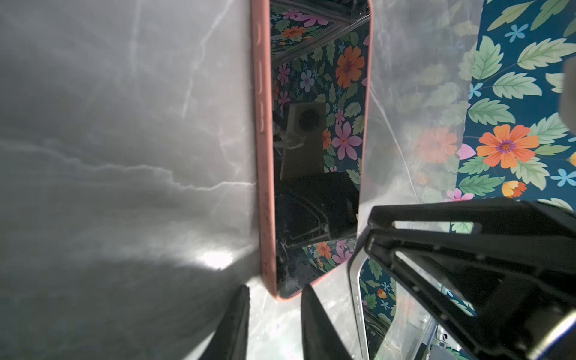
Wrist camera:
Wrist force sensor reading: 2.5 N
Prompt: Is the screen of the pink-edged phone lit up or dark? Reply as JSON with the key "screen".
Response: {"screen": "dark"}

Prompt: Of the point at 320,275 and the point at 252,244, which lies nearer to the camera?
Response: Pretty sure it's the point at 252,244.

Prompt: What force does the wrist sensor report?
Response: The wrist sensor reports a force of 2.5 N.

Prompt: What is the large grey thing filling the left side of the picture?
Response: It is a grey, marble-look surface with white veins.

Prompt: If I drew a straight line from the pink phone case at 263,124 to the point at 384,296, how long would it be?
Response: Best guess: 195 mm.

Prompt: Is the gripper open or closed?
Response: The gripper is open, with its black fingers apart.

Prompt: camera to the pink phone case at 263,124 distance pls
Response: Its depth is about 84 mm.

